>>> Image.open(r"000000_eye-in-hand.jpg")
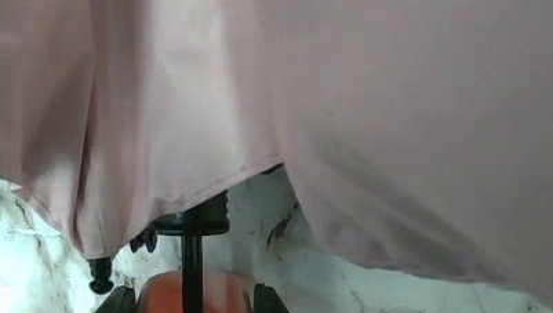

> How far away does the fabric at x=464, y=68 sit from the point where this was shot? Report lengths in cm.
13.8 cm
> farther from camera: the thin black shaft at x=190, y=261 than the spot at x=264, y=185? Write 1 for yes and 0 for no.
0
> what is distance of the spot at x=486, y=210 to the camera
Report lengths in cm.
14.0 cm
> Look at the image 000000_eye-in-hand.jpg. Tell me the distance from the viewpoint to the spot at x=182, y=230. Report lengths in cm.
13.0 cm
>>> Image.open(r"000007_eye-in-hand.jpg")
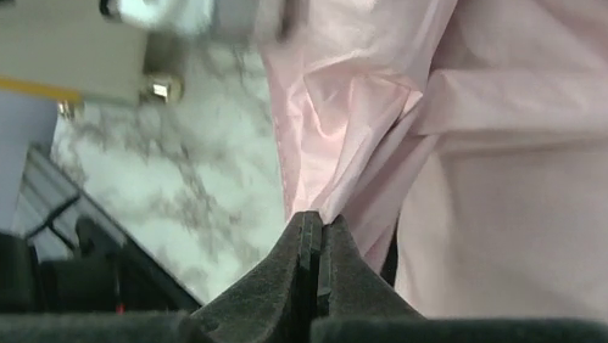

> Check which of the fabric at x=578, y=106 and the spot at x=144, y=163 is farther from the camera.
the spot at x=144, y=163
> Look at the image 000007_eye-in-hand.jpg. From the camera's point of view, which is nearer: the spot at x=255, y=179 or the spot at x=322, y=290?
the spot at x=322, y=290
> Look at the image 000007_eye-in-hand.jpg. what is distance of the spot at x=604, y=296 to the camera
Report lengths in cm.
18.7 cm
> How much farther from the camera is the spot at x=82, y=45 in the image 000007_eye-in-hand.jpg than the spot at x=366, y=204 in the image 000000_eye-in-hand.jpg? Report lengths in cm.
22.7 cm
